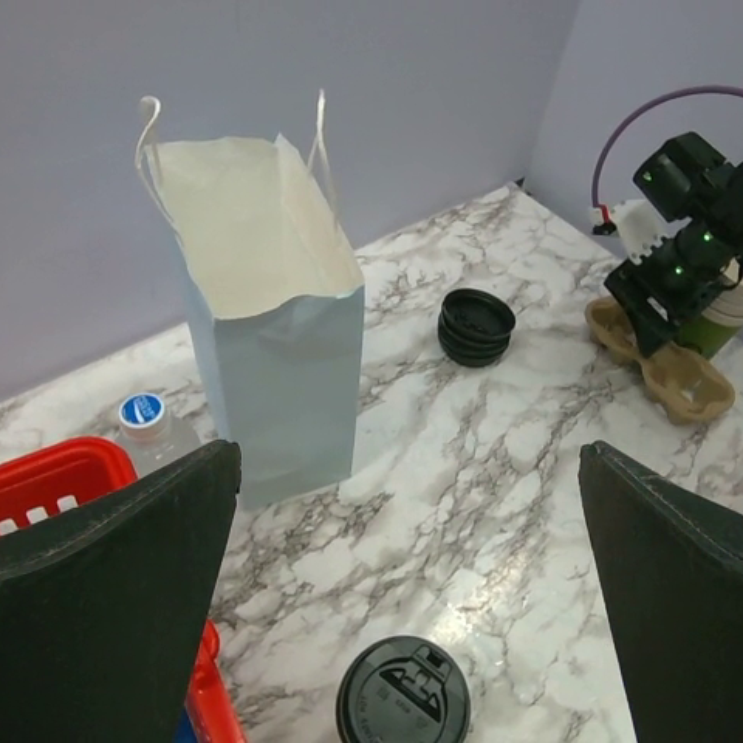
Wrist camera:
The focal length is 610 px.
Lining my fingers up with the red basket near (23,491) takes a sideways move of 22.3 cm left.
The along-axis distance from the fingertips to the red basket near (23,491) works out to 8.7 cm.
